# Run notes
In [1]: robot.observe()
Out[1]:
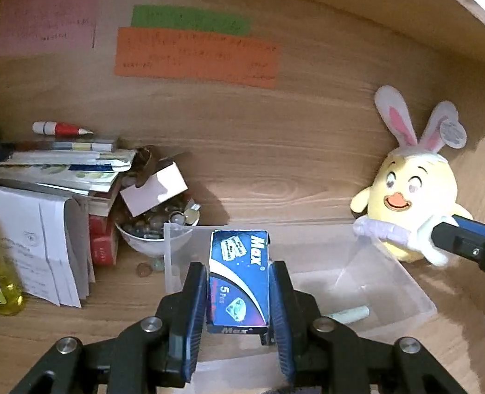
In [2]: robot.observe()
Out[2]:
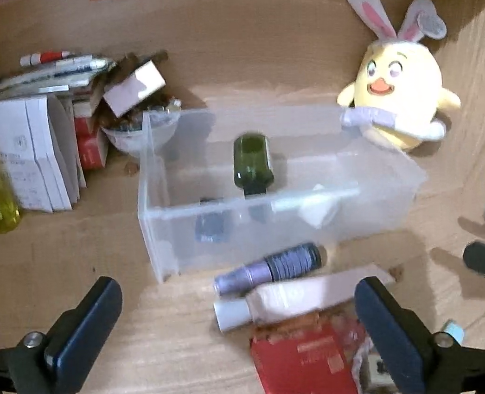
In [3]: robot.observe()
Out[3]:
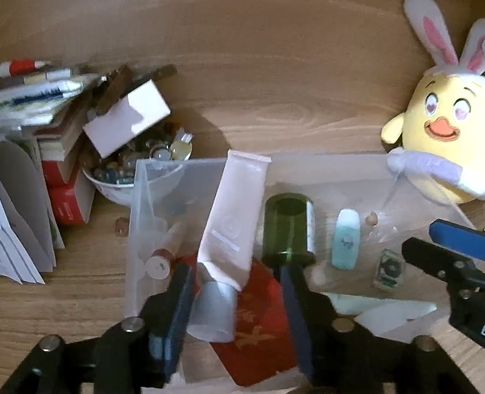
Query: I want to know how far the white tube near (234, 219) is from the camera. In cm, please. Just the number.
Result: 14.9
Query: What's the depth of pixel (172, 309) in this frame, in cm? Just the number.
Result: 8.7
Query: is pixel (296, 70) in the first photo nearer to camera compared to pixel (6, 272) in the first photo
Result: no
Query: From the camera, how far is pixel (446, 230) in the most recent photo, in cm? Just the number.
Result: 16.7
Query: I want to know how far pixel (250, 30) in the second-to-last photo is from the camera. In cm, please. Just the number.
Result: 36.3
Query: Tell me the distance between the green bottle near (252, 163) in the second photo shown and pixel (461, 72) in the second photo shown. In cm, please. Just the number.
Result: 37.6
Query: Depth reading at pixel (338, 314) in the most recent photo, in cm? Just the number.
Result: 8.2
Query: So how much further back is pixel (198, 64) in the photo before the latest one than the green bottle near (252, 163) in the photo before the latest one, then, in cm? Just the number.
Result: 9.2
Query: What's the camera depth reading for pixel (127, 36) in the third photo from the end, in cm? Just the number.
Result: 28.0
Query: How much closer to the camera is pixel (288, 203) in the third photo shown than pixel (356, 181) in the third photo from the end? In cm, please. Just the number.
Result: 25.6
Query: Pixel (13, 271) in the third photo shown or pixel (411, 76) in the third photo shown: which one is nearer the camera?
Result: pixel (13, 271) in the third photo shown
